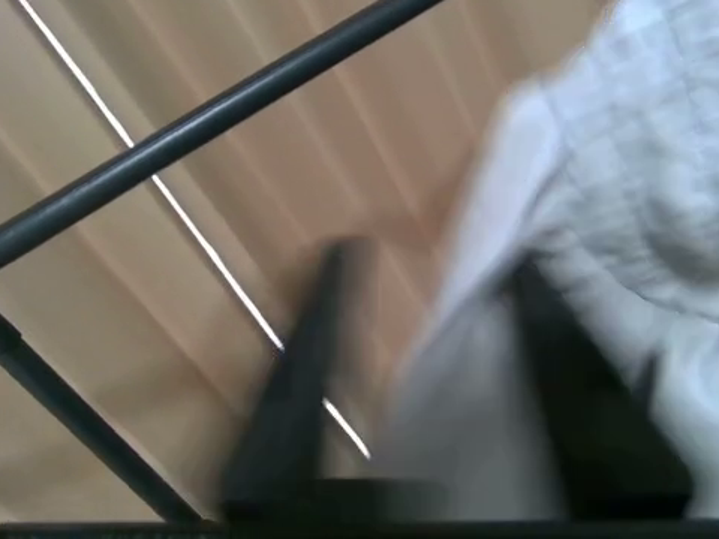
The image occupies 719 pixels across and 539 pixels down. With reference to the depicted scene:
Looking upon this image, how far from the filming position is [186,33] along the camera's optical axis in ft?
1.58

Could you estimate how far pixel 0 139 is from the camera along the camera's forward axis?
0.47 m

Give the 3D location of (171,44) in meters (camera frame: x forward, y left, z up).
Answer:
(0.483, 0.183, 0.220)

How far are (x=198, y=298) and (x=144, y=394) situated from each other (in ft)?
0.47

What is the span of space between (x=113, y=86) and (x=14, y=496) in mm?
467

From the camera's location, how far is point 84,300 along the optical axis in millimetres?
538

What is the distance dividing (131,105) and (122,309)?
8.50 inches

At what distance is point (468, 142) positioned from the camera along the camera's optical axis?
643mm

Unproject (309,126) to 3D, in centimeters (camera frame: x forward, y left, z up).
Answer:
(54.8, 5.6, 16.0)

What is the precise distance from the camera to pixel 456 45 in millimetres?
583

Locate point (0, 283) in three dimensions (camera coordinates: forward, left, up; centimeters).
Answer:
(52.2, 37.0, -1.5)

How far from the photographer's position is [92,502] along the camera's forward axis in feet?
1.94

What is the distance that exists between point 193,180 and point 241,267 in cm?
10.8

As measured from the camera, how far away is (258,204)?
554 mm

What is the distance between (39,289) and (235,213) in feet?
0.71

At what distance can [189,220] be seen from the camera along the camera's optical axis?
1.766 feet

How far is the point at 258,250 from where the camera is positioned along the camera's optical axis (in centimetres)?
56.9

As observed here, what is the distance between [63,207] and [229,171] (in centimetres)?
23.4
